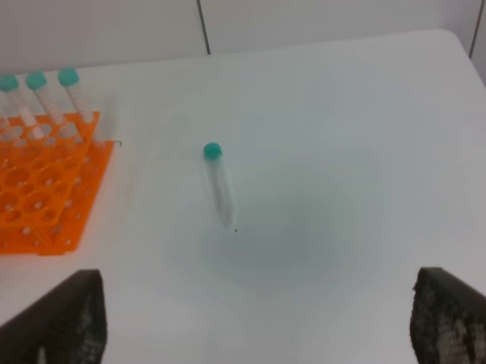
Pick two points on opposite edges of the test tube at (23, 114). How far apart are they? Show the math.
Actual span ≈ 8.5 cm
Edge pixels: (4, 75), (35, 138)
Apparent span = sqrt((35 - 4)^2 + (138 - 75)^2) = 70 px
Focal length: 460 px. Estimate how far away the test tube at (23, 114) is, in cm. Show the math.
Depth = focal length * actual span / apparent span = 460 * 8.5 / 70 = 55.9 cm
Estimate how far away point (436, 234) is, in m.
0.459
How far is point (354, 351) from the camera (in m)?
0.387
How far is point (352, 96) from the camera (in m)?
0.624
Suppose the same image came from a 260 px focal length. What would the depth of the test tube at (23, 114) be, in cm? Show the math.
Depth = focal length * actual span / apparent span = 260 * 8.5 / 70 = 31.6 cm
